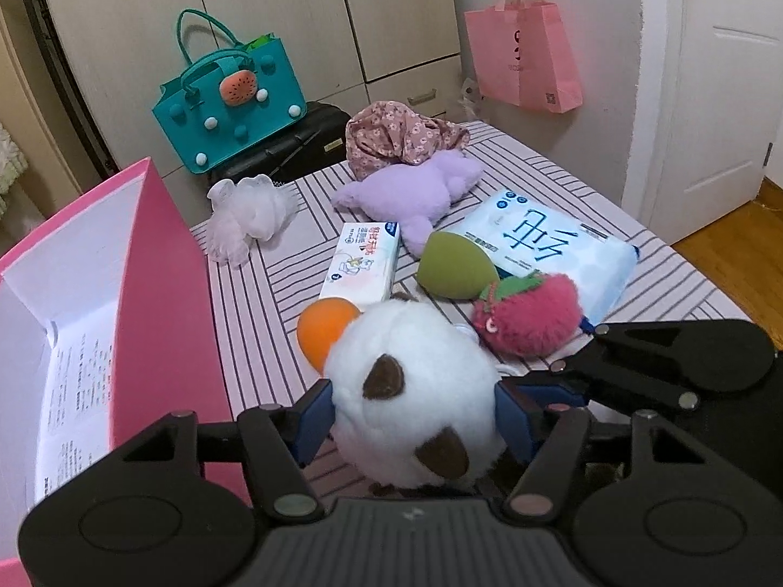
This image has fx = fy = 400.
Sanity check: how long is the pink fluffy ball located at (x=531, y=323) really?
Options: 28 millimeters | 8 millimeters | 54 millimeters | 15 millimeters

54 millimeters

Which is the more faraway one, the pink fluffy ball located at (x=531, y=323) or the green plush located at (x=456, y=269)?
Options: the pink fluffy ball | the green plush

the green plush

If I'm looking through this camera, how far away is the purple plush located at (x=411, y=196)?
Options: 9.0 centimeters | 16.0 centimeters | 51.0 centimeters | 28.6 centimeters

28.6 centimeters

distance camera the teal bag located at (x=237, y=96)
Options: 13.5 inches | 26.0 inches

26.0 inches

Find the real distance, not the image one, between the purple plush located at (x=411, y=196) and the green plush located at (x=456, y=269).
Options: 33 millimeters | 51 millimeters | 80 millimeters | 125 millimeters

80 millimeters

